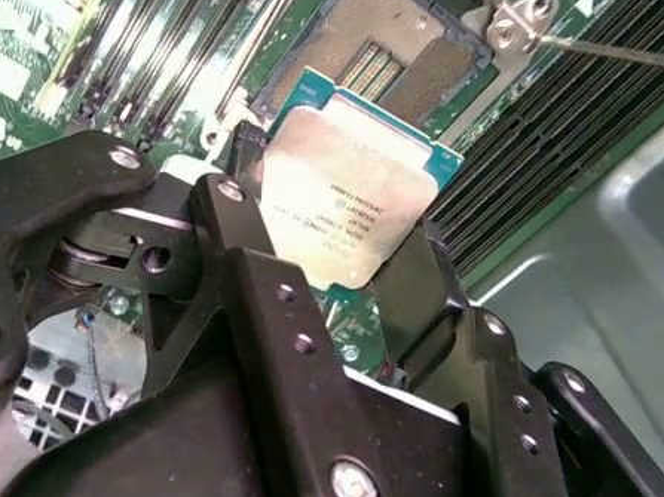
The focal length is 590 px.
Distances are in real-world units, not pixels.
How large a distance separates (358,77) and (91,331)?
167 mm

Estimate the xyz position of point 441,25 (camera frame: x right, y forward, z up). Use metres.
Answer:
(0.033, 0.179, 0.067)

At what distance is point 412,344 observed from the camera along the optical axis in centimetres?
13.4

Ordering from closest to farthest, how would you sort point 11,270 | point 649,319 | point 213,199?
point 11,270, point 213,199, point 649,319

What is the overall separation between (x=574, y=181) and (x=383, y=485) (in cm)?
17.4

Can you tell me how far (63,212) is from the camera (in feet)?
0.28

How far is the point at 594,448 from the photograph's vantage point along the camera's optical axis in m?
0.11

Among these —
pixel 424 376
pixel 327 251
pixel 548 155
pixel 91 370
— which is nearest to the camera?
pixel 424 376

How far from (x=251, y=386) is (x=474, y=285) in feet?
0.60

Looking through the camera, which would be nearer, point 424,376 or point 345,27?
point 424,376

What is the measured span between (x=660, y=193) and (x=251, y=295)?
16.9cm

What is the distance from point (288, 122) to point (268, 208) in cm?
2.2

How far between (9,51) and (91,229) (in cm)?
11.6

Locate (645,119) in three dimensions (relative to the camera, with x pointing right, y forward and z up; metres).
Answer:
(0.104, 0.203, 0.043)

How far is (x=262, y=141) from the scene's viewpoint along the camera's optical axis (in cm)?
13.9

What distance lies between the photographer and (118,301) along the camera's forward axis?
23.7 cm

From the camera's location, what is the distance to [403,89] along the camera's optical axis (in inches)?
7.49

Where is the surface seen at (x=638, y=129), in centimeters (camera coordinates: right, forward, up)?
(10.3, 20.6, 4.0)

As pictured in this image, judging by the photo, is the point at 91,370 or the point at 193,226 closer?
the point at 193,226

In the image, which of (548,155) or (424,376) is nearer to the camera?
(424,376)

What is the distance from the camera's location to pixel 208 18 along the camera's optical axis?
0.566 feet

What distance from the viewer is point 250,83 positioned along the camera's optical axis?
0.610ft

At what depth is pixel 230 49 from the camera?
17.9cm
